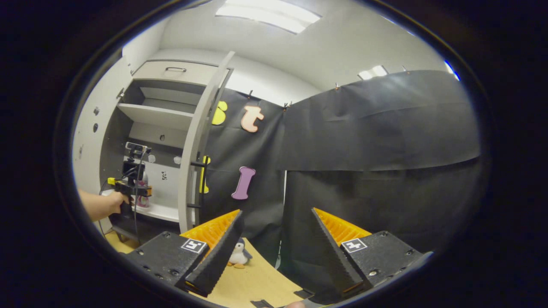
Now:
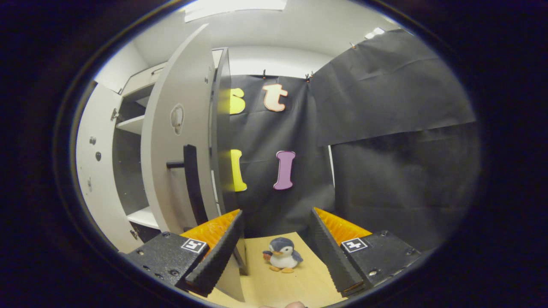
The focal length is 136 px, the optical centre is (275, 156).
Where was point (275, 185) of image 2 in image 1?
[232, 194]
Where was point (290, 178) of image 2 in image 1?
[247, 191]
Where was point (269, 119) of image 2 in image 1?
[241, 137]
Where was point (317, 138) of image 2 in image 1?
[277, 162]
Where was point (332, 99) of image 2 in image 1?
[298, 132]
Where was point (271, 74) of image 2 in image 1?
[256, 96]
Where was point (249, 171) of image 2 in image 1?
[213, 177]
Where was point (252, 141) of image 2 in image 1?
[222, 152]
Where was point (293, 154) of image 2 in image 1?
[253, 171]
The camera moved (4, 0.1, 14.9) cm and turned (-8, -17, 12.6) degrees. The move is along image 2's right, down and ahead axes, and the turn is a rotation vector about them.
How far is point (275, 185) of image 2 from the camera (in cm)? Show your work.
In image 1: (232, 194)
Lens distortion: too large to triangulate
Depth ~ 91.2 cm
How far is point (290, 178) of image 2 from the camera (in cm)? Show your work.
In image 1: (247, 191)
Lens distortion: too large to triangulate
Depth ~ 93.4 cm
